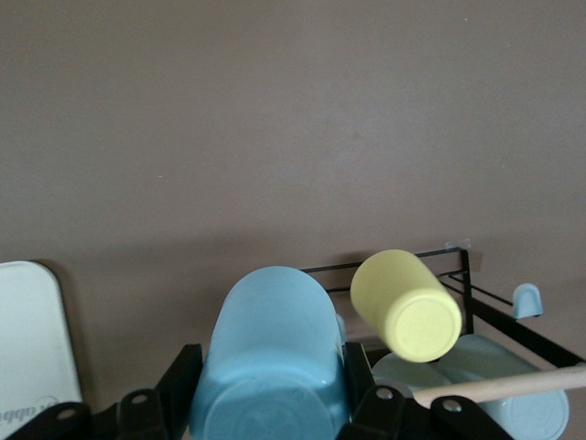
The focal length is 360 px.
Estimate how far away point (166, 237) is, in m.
0.393
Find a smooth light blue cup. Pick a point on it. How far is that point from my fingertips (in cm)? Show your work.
Where the fingertips would meet: pixel (273, 358), depth ≈ 16.4 cm
Smooth light blue cup: pixel (271, 380), depth ≈ 11.5 cm
Forward = object depth - fingertip depth = 11.5 - 16.4 = -4.9 cm
Right of the fingertips ≈ 0.2 cm
Down from the fingertips ≈ -1.1 cm
Total distance = √(forward² + right² + down²) = √((-4.9)² + 0.2² + (-1.1)²) = 5.0 cm
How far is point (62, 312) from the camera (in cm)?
38.9
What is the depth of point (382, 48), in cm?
39.0
